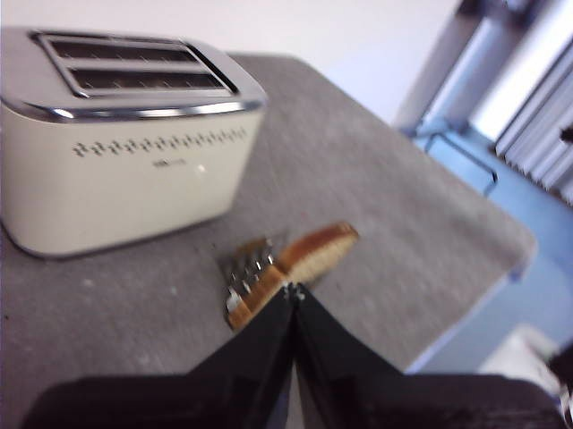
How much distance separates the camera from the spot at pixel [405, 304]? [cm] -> About 53.7cm
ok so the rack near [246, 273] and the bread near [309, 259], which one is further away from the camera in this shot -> The rack
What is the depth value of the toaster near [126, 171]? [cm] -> About 36.3cm
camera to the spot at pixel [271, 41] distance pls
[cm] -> About 106.5cm
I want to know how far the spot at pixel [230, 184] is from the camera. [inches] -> About 18.9in
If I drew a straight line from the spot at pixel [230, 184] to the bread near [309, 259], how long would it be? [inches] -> About 6.8in
